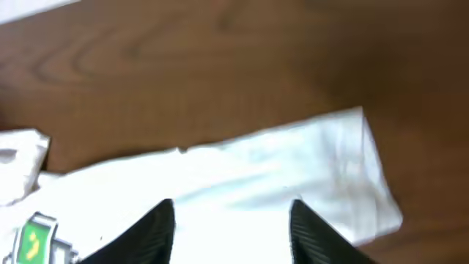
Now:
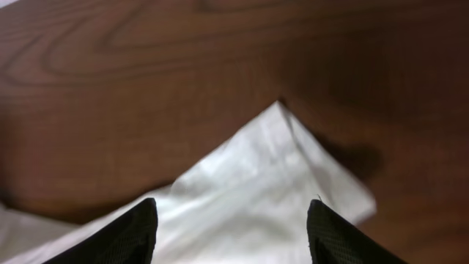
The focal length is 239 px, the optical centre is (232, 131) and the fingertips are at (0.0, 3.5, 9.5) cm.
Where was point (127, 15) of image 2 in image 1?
[155, 26]
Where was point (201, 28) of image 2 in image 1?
[222, 43]
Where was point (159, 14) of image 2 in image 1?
[184, 27]
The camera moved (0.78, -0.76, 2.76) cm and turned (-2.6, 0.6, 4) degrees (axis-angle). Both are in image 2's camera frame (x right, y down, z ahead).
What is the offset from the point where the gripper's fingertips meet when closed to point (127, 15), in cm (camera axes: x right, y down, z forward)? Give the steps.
Same point in image 1: (155, 26)
Lens distortion: small
Without the rotation = (155, 26) rotated by (2.6, -0.6, -4) degrees = (143, 18)
Shift in x = 143 - 127 = 16 px
Pixels from centre = 143 - 232 = -89 px
Depth = (focal length * move right - pixels from centre * move ahead) / shift = (239 * 0.78 - (-89) * 2.76) / 16 = (186.42 - (-245.64)) / 16 = 432.06 / 16 = 27.0 cm
Right of the camera: about -12.0 cm
Down from the camera: about -13.3 cm
Offset = (right, down, depth) - fingertips = (-12.0, -13.3, 27.0) - (0.0, 3.5, 9.5) = (-12.0, -16.8, 17.5) cm
Would closing now pinch that exact spot? no
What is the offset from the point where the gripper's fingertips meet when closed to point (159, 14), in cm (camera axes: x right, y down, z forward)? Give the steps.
Same point in image 1: (184, 27)
Lens distortion: small
Without the rotation = (184, 27) rotated by (2.6, -0.6, -4) degrees = (173, 17)
Shift in x = 173 - 159 = 14 px
Pixels from centre = 173 - 232 = -59 px
Depth = (focal length * move right - pixels from centre * move ahead) / shift = (239 * 0.78 - (-59) * 2.76) / 14 = (186.42 - (-162.84)) / 14 = 349.26 / 14 = 24.9 cm
Right of the camera = (x - centre x) * depth / focal length = (159 - 232) * 24.9 / 239 = -7.6 cm
Down from the camera = (y - centre y) * depth / focal length = (14 - 131) * 24.9 / 239 = -12.2 cm
Offset = (right, down, depth) - fingertips = (-7.6, -12.2, 24.9) - (0.0, 3.5, 9.5) = (-7.6, -15.7, 15.4) cm
Would closing now pinch that exact spot? no
